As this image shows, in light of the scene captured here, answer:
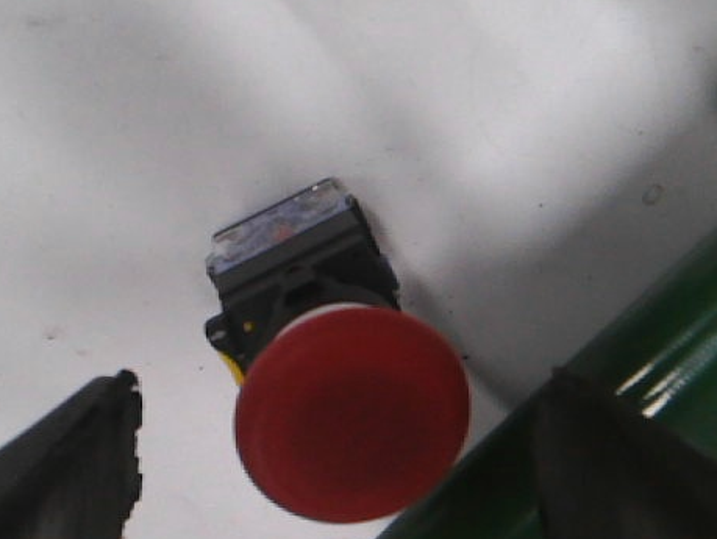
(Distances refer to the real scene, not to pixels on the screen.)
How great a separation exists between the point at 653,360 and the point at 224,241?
9.6cm

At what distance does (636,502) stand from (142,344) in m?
0.13

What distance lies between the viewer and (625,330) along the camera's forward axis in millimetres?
147

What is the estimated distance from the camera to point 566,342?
21.7 centimetres

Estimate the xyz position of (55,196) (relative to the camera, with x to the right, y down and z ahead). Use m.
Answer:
(-0.069, -0.017, 0.173)

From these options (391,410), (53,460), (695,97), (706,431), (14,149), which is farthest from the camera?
(695,97)

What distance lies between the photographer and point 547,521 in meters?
0.12

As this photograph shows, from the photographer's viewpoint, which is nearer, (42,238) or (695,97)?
(42,238)

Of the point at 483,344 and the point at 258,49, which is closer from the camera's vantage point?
the point at 258,49

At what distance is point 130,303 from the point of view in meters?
0.19

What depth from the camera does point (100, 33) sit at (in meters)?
0.16

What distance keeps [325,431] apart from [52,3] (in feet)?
0.35

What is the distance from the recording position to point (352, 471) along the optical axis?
12.4cm

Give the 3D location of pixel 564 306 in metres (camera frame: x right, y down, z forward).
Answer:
(0.057, 0.010, 0.213)

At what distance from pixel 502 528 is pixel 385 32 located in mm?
109

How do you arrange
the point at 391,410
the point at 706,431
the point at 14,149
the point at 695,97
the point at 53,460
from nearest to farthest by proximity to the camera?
the point at 53,460 < the point at 391,410 < the point at 706,431 < the point at 14,149 < the point at 695,97

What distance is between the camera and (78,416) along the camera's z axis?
4.06 inches

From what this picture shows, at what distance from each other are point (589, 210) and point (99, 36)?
128 mm

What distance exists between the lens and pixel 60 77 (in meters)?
0.16

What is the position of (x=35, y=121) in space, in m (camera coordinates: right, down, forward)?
(-0.071, -0.032, 0.166)

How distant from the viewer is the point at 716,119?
0.660 feet

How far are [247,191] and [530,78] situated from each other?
0.07m

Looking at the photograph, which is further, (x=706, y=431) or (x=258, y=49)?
(x=258, y=49)
